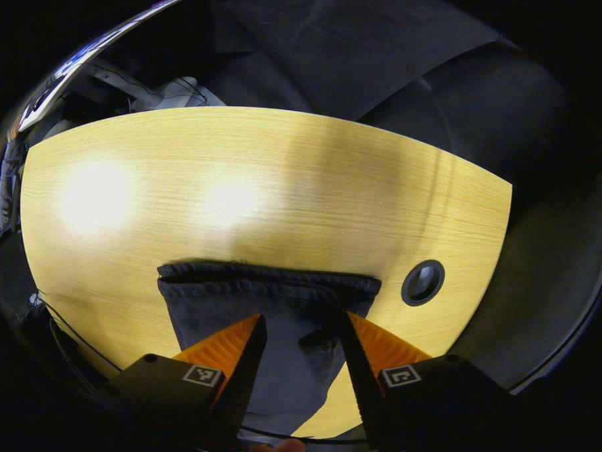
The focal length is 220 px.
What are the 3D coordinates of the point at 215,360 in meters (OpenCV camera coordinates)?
(-0.042, 0.073, 0.077)

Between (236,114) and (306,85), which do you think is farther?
(306,85)

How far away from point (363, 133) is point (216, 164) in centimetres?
11.5

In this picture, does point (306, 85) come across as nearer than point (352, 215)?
No

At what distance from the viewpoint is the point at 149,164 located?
14.1 cm

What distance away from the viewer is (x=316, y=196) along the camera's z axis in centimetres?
15.5

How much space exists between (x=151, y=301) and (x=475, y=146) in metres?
0.56

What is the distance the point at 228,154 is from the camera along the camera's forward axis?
0.14 meters

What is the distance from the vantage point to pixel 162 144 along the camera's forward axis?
0.14m

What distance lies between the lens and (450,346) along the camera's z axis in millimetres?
216

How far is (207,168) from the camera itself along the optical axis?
14.6cm

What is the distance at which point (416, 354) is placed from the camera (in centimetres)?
7.5

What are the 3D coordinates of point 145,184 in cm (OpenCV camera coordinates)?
(-13.6, -4.2, 14.5)

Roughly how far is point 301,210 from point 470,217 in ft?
0.56

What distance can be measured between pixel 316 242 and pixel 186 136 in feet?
0.48

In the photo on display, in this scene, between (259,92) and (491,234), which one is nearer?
(491,234)

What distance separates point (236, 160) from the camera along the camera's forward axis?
0.480ft

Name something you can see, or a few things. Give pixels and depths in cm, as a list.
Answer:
- light wooden table (257, 189): 15.2 cm
